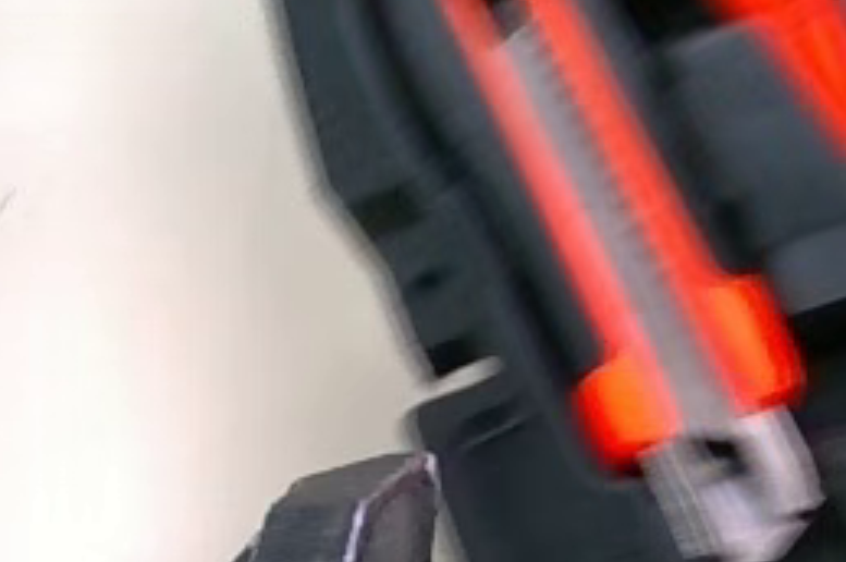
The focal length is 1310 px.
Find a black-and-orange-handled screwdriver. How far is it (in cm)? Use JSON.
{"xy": [514, 53], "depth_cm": 19.6}
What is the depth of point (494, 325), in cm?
17.7
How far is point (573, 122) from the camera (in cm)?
19.0
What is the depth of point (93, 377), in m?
0.21
